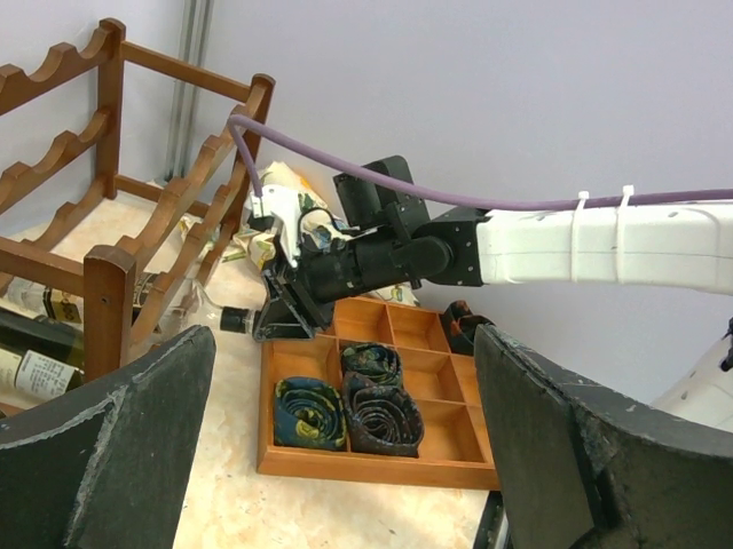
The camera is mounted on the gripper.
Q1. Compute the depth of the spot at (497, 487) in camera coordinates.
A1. 60.2 centimetres.

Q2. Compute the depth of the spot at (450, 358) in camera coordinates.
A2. 69.1 centimetres.

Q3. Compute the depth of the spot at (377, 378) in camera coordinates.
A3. 59.6 centimetres.

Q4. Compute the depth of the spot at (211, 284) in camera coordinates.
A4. 70.8 centimetres.

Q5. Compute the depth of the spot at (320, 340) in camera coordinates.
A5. 64.6 centimetres.

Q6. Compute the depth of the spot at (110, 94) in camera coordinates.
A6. 64.4 centimetres.

